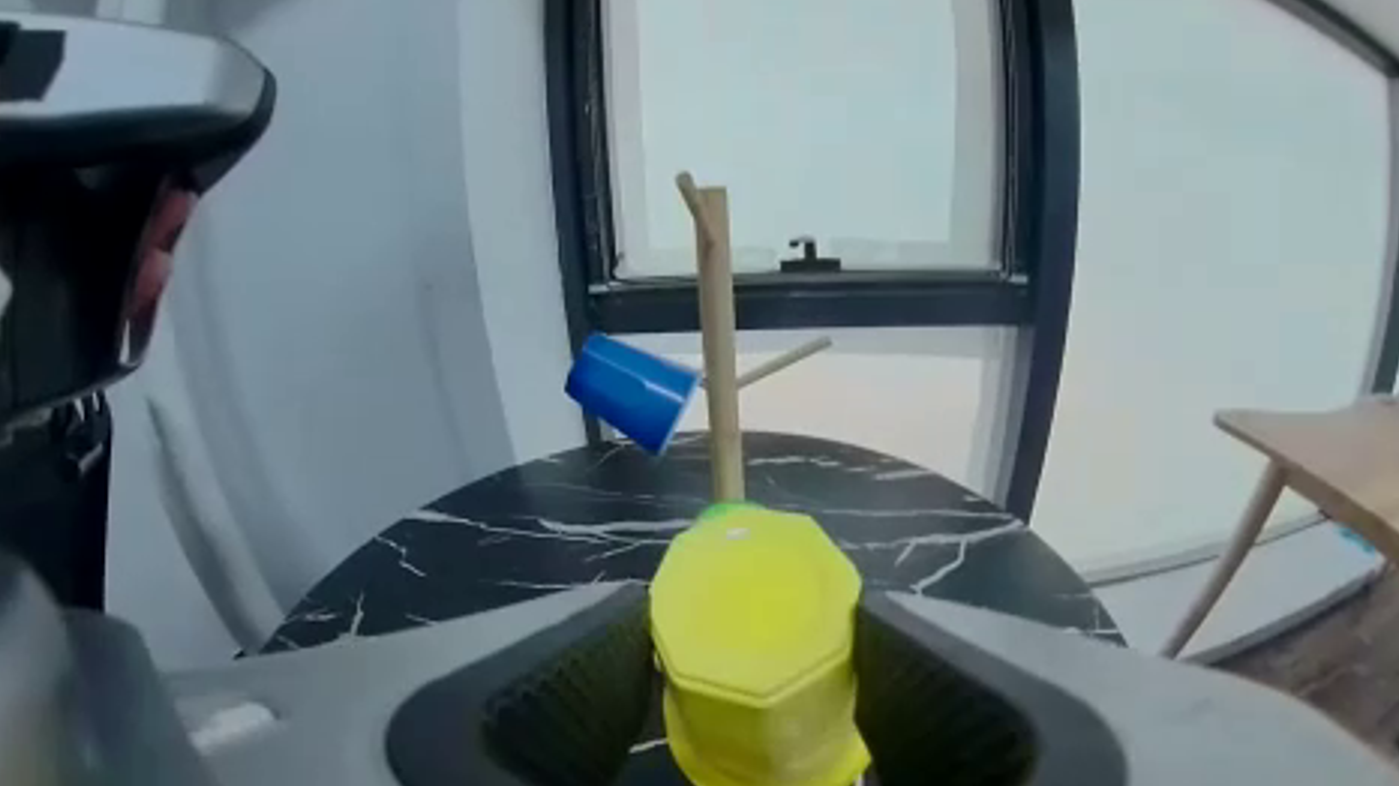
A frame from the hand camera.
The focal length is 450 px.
> Could you tell me the width of the blue cup located at (631, 382)? A rough figure will do. Answer in a sentence.
For the blue cup located at (631, 382), the width is 5 cm.
> I need to know which is nearer the camera, the blue cup located at (631, 382) or the yellow cup located at (761, 658). Answer in a sentence.
Measured from the camera, the closer of the blue cup located at (631, 382) and the yellow cup located at (761, 658) is the yellow cup.
